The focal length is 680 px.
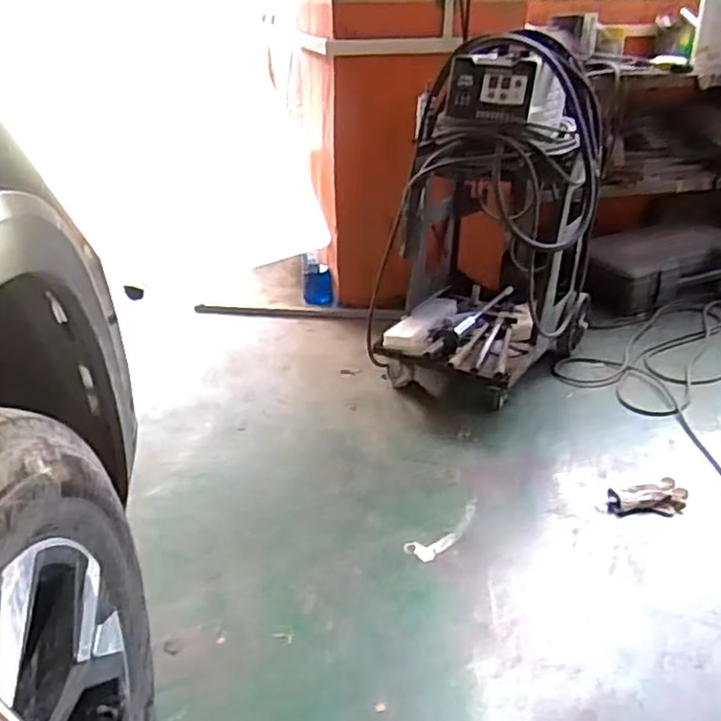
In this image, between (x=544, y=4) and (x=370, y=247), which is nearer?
(x=370, y=247)

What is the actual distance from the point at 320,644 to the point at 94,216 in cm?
199.3

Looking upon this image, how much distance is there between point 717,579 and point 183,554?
3.401 feet

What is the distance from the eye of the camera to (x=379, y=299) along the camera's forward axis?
186.0 centimetres

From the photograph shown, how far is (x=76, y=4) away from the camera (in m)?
2.345

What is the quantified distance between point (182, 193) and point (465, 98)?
1.433m

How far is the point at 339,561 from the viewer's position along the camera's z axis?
1338 millimetres

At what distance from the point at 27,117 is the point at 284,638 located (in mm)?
2083

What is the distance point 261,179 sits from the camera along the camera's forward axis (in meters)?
2.766

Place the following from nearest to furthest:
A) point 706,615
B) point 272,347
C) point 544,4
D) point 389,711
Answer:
point 389,711 < point 706,615 < point 272,347 < point 544,4

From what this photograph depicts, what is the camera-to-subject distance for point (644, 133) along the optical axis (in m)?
2.564

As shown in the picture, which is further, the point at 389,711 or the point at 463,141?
the point at 463,141

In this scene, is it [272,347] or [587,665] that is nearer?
[587,665]

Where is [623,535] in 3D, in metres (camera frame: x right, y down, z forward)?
(0.550, 0.366, 1.424)

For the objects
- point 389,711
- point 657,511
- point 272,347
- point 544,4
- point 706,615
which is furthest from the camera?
point 544,4

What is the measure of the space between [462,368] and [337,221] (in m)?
0.704

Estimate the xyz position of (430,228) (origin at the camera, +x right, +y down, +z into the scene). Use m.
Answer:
(0.219, -0.413, 2.130)

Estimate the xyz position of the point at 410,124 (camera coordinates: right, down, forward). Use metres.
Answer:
(0.138, -0.648, 1.876)

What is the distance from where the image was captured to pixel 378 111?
6.348ft

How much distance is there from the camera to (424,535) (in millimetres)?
1399

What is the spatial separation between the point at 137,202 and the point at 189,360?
91.2 centimetres

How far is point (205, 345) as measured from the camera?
215.4 centimetres

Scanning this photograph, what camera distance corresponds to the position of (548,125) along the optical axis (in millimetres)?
1738
